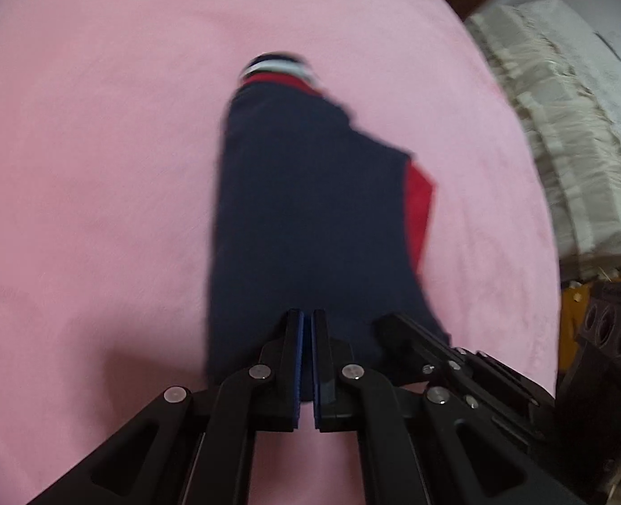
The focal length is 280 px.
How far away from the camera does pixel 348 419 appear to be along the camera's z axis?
0.222 feet

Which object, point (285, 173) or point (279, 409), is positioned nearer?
point (279, 409)

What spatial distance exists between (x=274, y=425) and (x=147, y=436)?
0.128 ft

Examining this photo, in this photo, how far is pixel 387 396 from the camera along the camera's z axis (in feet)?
0.227

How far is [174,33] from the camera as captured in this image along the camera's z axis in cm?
16.7

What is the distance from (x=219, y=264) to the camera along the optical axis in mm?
143

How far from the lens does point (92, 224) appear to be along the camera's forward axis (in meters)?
0.117

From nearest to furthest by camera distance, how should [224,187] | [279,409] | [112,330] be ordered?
[279,409] → [112,330] → [224,187]

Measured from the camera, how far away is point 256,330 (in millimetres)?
134

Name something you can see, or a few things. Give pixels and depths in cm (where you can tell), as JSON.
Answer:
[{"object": "cuff", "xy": [277, 66]}, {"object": "folded garment", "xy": [310, 210], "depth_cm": 16.7}, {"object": "blanket", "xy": [90, 161]}]

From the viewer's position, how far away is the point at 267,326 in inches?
5.35

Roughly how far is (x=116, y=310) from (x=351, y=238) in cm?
14.4

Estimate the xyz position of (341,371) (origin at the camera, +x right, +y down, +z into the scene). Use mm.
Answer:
(10, 37, 81)

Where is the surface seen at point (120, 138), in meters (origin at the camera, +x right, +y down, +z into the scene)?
(-0.121, -0.072, 0.134)

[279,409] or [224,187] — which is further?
[224,187]

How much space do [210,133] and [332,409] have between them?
171 millimetres

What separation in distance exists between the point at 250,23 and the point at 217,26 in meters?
0.037

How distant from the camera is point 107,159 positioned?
0.419 feet
